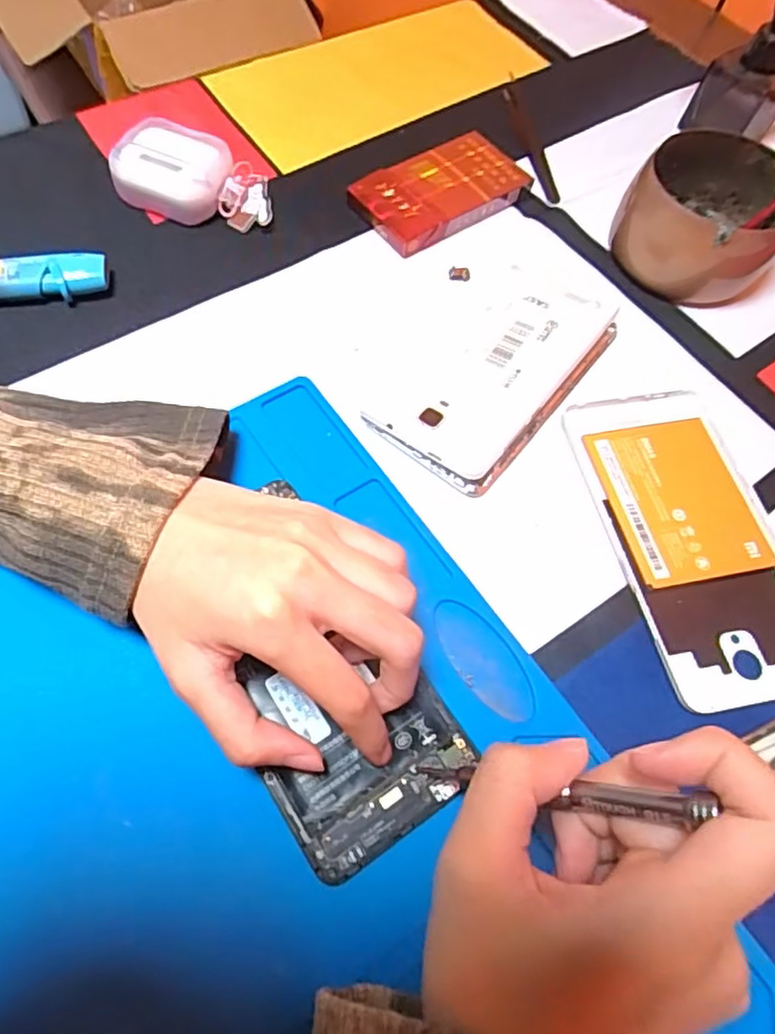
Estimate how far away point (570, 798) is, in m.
0.191
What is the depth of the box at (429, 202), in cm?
37.9
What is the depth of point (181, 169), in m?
0.351
